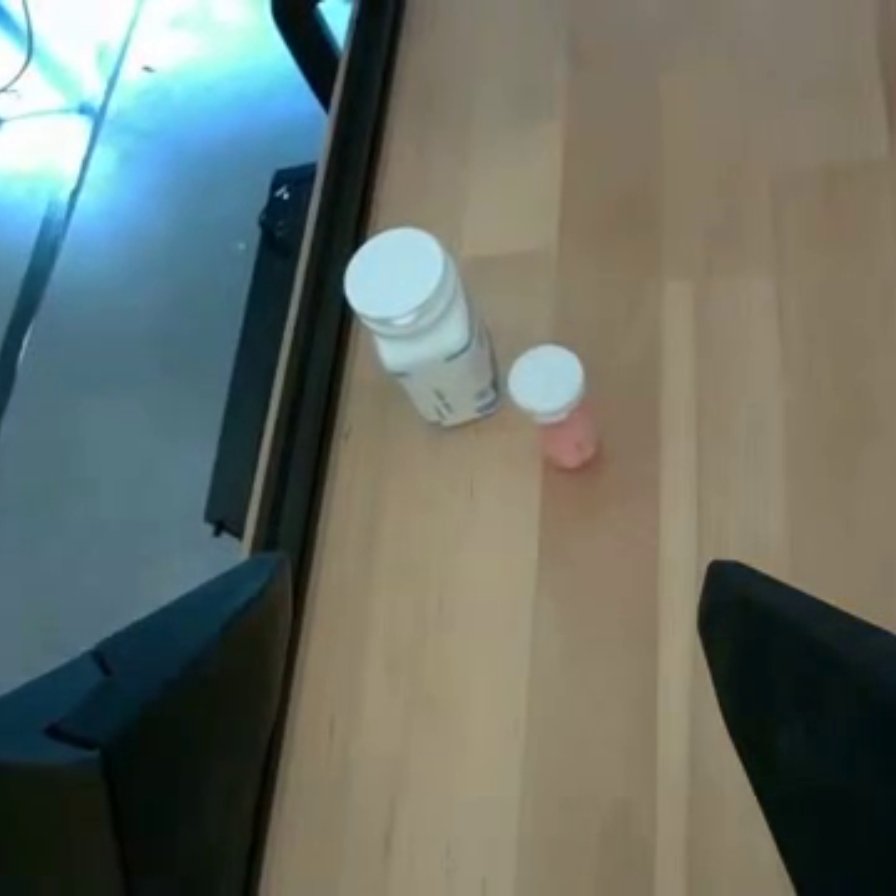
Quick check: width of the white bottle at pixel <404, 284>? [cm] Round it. 4 cm
